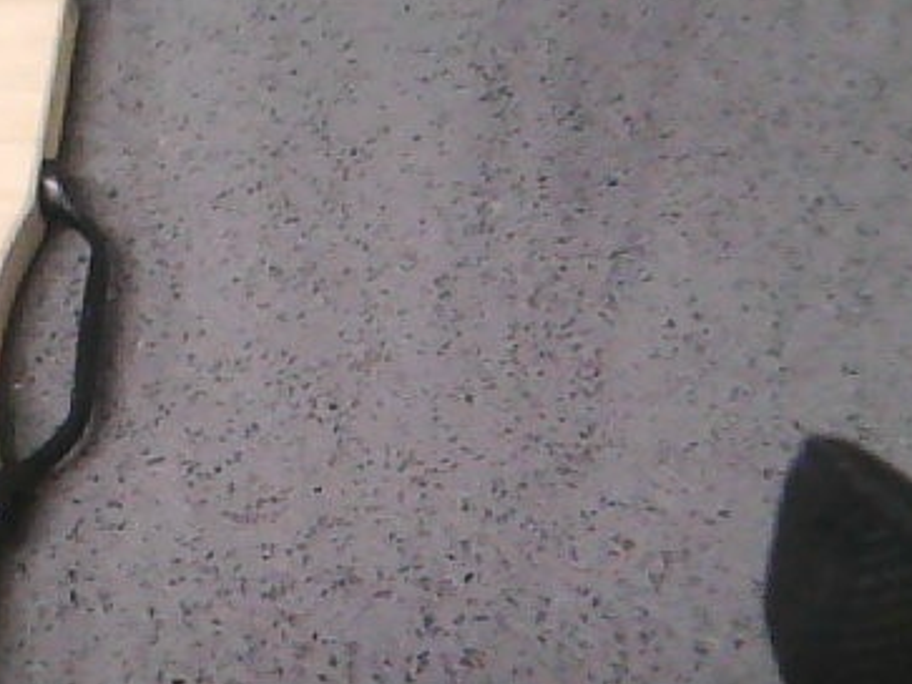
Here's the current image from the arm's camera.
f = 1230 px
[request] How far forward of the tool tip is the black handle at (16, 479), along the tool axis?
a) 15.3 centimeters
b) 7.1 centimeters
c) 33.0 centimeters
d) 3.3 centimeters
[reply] a
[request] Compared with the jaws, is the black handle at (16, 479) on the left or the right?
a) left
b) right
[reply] a
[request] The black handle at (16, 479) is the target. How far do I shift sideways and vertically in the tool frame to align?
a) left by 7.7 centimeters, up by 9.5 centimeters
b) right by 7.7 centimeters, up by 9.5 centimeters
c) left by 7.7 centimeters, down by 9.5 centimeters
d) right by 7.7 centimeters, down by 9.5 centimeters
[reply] c
